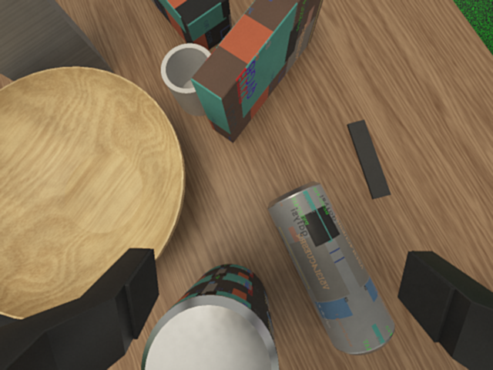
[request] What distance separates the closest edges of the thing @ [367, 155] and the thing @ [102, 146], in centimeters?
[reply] Approx. 17.4 cm
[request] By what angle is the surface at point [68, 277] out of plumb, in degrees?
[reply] Approx. 52 degrees
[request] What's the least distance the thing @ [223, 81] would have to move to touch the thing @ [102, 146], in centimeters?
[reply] Approx. 3.1 cm
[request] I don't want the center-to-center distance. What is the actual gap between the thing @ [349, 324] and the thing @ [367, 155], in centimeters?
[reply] Approx. 5.2 cm
